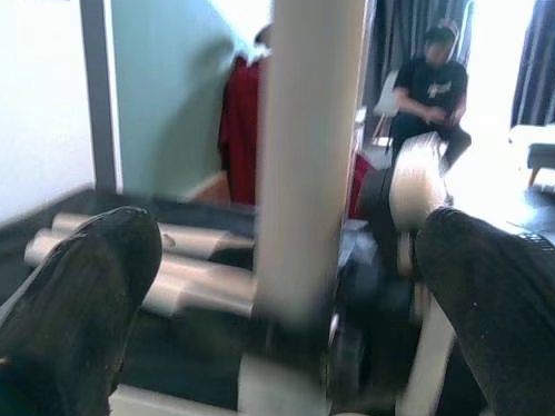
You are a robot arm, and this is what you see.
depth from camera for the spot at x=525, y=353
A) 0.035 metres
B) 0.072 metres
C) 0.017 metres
B

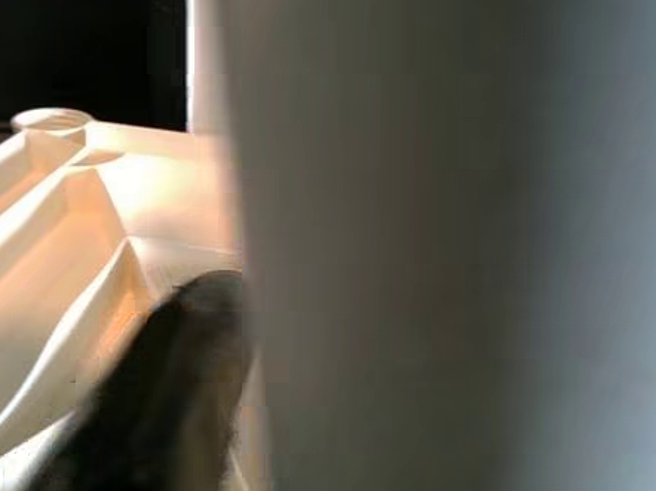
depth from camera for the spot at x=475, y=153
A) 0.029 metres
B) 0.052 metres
B

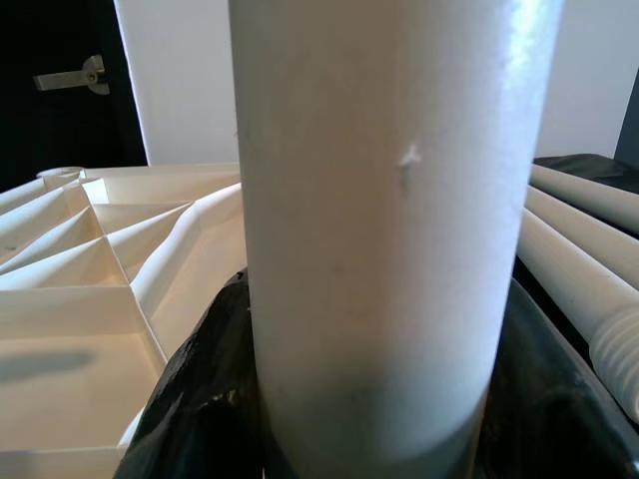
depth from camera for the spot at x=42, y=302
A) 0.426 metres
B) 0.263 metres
B

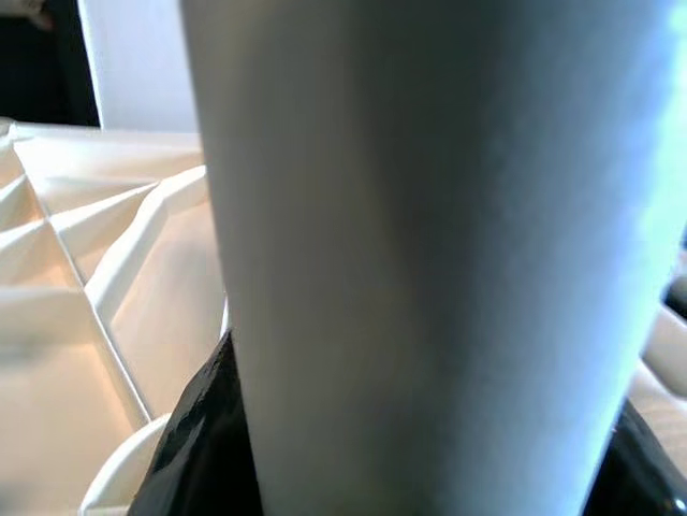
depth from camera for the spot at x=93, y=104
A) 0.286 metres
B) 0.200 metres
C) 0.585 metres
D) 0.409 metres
C

